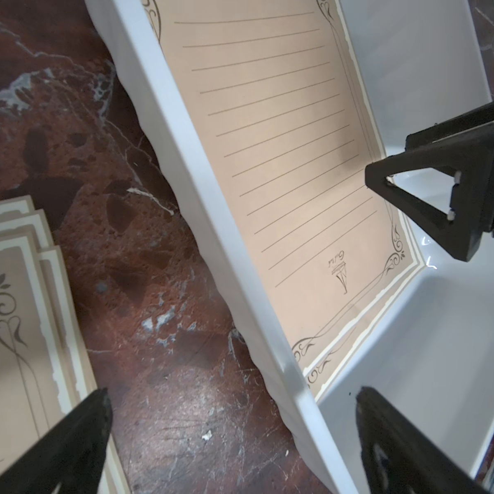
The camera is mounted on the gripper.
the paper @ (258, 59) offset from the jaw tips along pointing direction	6in
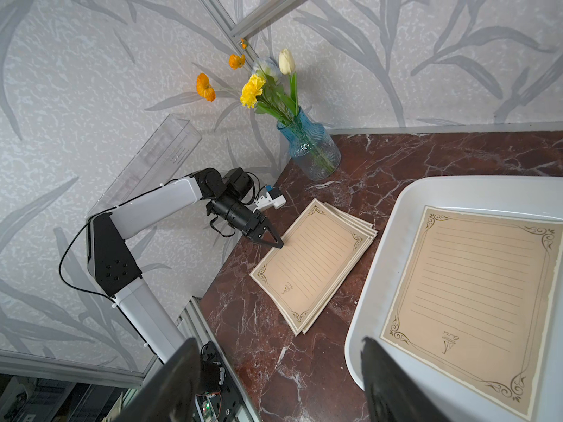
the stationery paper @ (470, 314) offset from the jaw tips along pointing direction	8in
